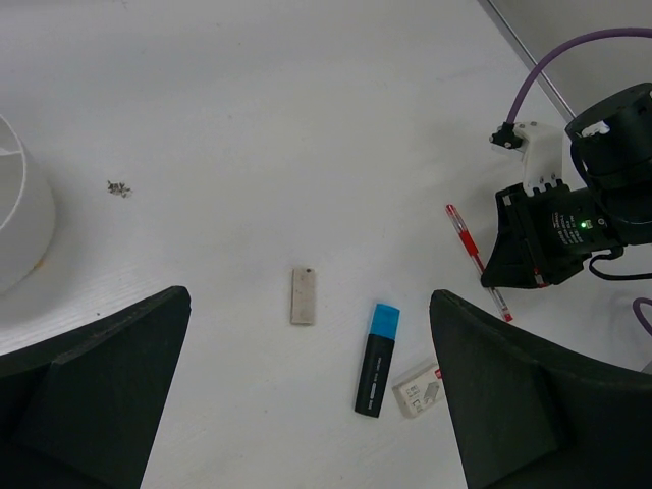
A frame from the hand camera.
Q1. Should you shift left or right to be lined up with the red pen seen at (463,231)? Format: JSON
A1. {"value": "right"}

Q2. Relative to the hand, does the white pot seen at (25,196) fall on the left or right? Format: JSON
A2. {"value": "left"}

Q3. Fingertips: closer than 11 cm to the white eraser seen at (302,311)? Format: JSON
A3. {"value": false}

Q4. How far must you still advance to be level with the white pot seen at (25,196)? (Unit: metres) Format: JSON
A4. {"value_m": 0.111}

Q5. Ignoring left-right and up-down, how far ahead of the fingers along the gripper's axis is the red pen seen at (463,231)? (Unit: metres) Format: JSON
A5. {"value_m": 0.235}

